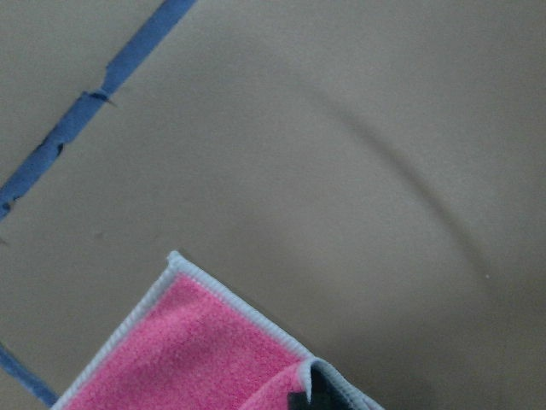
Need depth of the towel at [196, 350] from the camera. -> 188 mm
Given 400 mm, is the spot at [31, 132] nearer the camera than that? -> yes
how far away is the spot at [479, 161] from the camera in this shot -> 178 mm
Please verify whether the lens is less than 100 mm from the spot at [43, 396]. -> no
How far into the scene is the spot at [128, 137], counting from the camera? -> 179 mm
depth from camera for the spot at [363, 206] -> 182 mm
